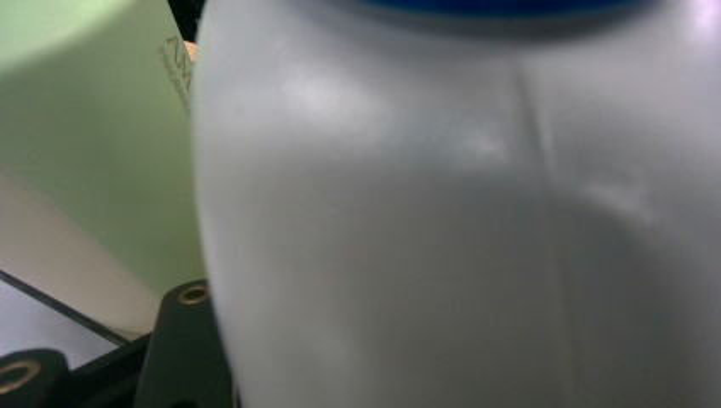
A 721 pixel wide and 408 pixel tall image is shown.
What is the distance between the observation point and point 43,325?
0.22 metres

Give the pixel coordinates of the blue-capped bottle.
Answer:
(459, 211)

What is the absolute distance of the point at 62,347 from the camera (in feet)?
0.69
